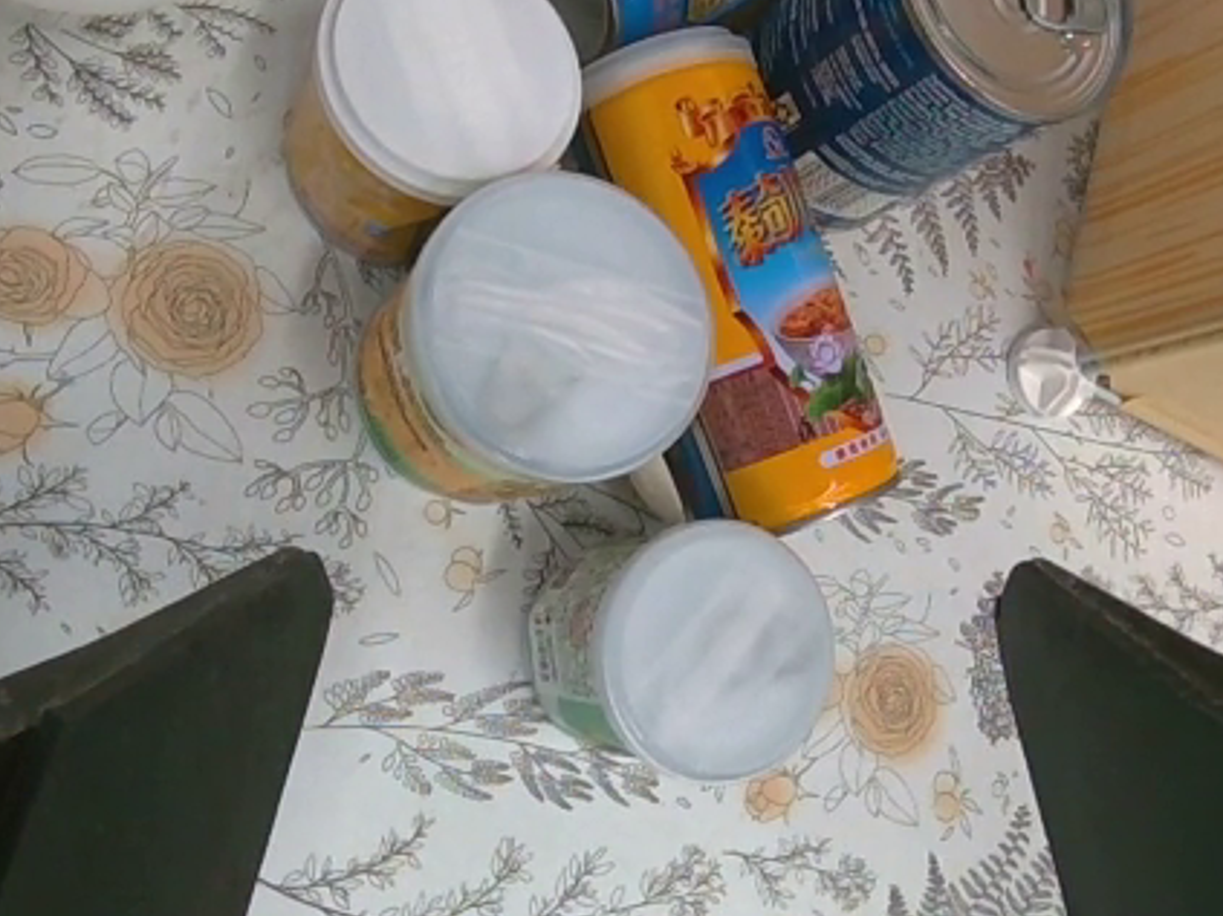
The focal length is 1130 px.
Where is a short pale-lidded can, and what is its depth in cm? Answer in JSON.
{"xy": [715, 645], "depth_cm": 28.9}
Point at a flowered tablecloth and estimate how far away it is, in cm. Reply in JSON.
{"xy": [39, 374], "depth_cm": 29.1}
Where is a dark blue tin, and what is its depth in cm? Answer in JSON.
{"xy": [961, 10], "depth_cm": 30.4}
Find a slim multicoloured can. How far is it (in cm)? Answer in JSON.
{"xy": [773, 313], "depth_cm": 31.7}
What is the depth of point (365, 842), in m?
0.31
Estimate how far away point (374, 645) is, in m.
0.32
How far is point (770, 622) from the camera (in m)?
0.30
